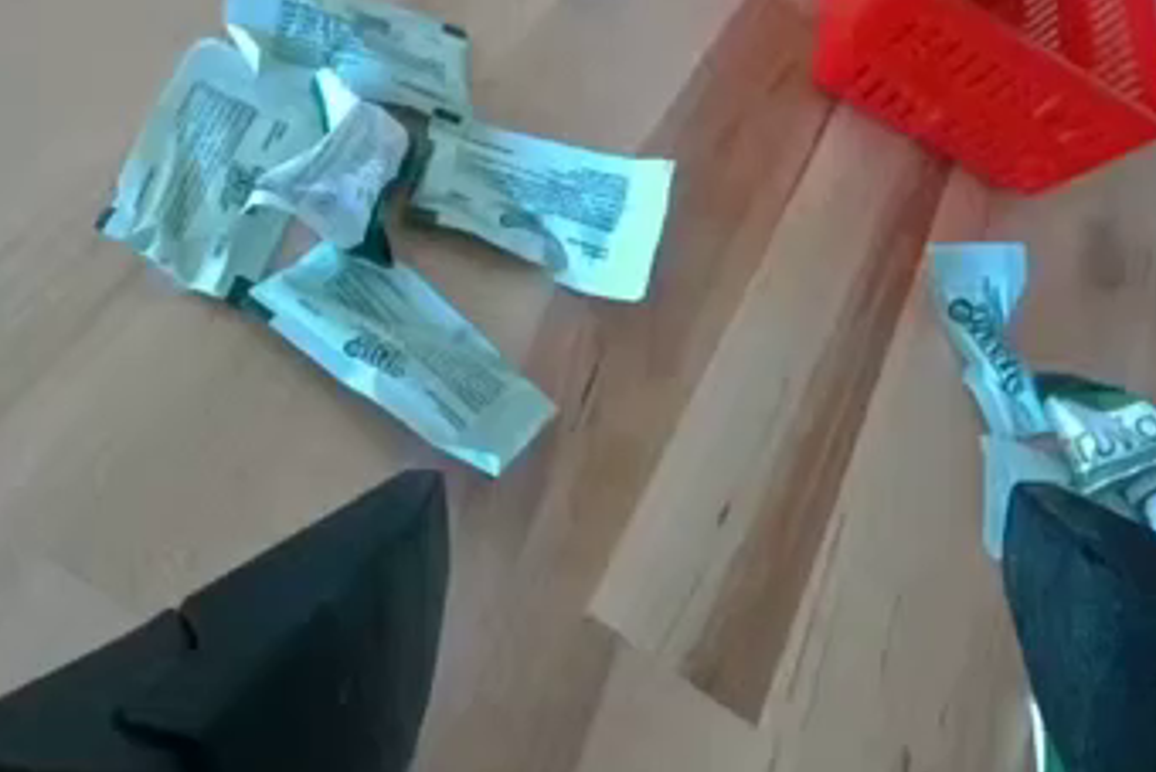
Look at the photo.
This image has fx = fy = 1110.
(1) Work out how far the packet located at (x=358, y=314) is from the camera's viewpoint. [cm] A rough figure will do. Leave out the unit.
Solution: 23
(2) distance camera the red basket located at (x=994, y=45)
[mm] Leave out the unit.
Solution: 316
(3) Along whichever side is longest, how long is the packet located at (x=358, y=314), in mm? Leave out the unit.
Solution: 61
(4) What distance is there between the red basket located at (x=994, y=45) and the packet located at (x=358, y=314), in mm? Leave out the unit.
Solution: 199
